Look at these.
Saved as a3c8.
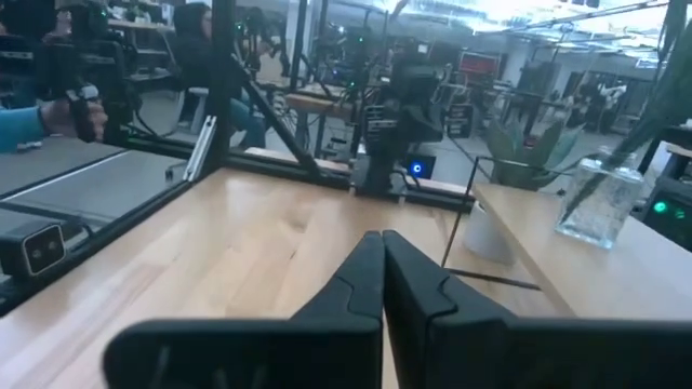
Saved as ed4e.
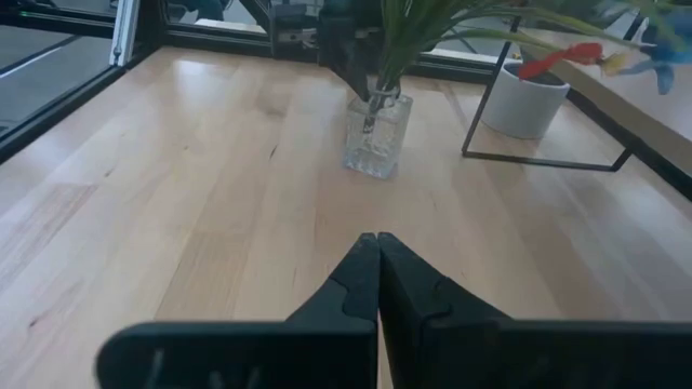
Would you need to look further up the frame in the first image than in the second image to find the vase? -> No.
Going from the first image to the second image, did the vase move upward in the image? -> Yes.
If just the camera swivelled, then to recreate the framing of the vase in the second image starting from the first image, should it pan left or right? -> Right.
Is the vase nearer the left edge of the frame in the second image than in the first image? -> Yes.
